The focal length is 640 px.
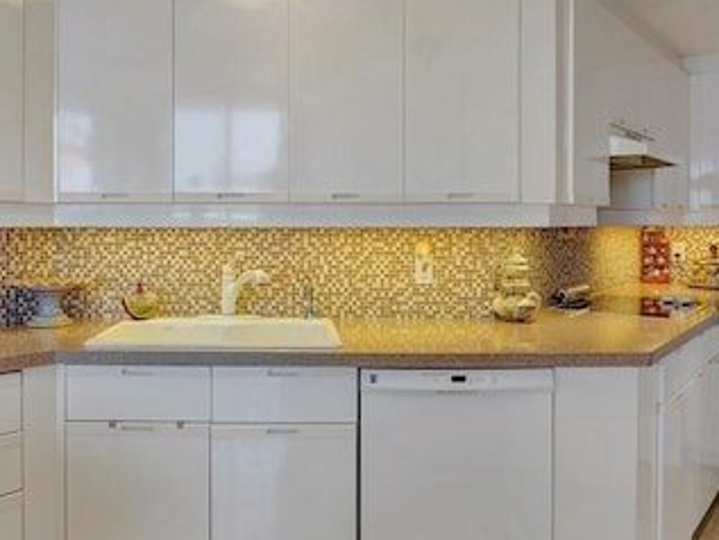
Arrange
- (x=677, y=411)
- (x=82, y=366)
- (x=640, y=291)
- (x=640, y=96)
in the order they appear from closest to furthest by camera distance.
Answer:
1. (x=82, y=366)
2. (x=677, y=411)
3. (x=640, y=96)
4. (x=640, y=291)

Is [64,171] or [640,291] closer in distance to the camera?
[64,171]

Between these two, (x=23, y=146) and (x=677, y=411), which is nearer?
(x=23, y=146)

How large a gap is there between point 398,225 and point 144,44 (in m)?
1.11

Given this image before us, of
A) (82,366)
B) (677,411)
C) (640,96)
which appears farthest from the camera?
(640,96)

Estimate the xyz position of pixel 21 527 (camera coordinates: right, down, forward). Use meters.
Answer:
(-1.01, 0.76, 1.83)

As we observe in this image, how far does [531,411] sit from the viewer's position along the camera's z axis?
6.65ft

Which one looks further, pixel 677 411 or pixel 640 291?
pixel 640 291

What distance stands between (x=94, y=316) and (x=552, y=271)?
2064mm

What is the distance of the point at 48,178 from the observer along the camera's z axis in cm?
212

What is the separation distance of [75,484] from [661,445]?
190 centimetres

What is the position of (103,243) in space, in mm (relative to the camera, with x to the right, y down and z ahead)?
(-1033, -108, 2441)

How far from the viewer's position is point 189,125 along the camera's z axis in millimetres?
2169

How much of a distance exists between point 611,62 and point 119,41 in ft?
6.55

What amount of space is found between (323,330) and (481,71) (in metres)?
1.08

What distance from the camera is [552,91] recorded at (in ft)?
7.62

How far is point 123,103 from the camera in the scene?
2137 millimetres

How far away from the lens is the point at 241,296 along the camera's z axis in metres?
2.50

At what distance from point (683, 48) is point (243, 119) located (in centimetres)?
276

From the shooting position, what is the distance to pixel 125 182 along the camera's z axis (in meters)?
2.17

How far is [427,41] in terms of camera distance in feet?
7.37

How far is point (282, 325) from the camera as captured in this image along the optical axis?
7.82 ft

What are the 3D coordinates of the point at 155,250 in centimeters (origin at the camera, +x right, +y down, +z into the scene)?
(-82, -8, 246)
